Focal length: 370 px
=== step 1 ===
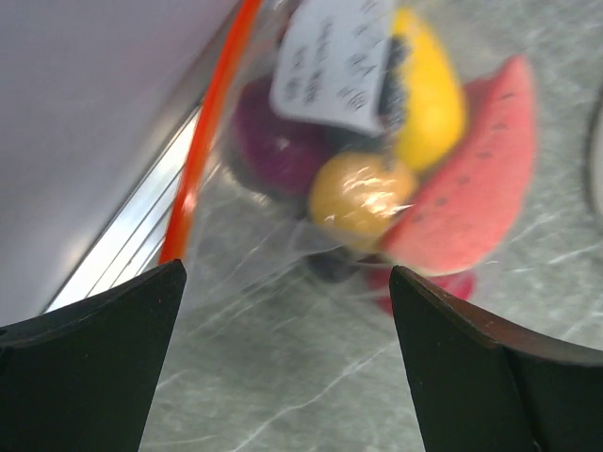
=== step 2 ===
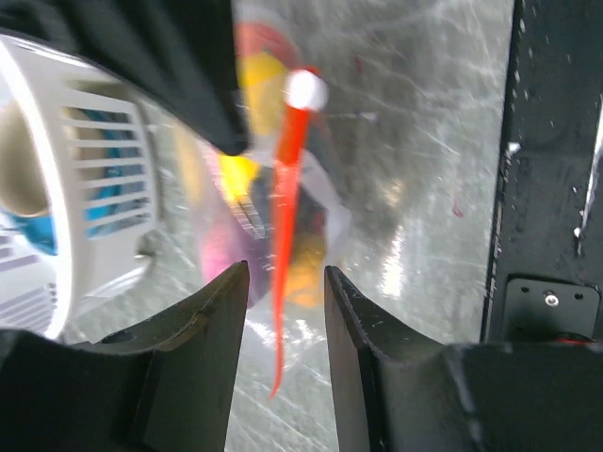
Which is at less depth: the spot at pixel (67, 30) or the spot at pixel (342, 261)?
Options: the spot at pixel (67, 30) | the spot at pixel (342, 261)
the spot at pixel (67, 30)
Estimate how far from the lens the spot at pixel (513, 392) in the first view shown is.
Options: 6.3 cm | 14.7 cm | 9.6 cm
6.3 cm
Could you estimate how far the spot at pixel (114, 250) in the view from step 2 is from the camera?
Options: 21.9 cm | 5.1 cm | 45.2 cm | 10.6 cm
45.2 cm
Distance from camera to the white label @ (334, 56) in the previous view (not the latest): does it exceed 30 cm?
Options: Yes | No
No
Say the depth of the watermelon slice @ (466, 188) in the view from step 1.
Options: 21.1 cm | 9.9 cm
21.1 cm
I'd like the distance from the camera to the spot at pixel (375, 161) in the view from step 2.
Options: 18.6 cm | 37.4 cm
37.4 cm
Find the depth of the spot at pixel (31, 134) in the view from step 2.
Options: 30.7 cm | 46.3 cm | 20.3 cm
46.3 cm
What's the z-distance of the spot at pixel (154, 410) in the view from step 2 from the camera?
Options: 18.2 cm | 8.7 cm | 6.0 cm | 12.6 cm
6.0 cm
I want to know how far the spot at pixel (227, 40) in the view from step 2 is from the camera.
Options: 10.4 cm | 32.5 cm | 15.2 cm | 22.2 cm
15.2 cm
